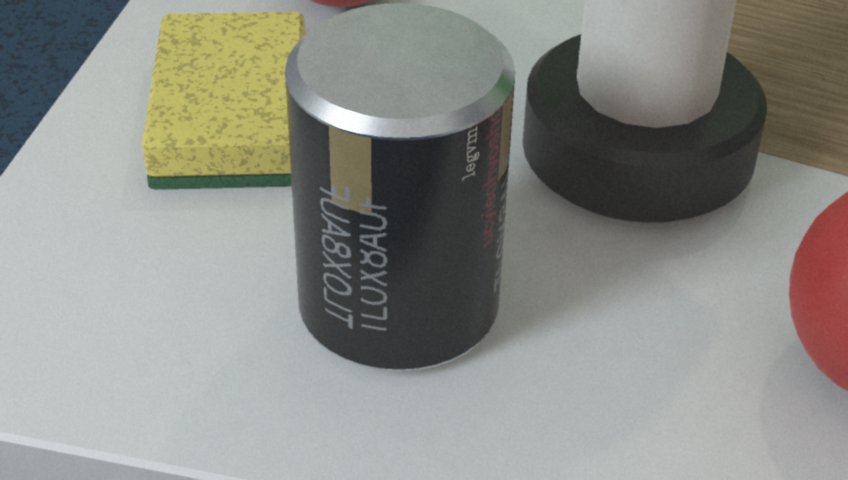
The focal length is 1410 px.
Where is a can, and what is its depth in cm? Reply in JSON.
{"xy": [399, 182], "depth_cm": 43.6}
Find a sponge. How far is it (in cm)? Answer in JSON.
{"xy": [220, 101], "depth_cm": 57.7}
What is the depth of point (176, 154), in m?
0.559
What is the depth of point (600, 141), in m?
0.542
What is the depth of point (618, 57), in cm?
53.5
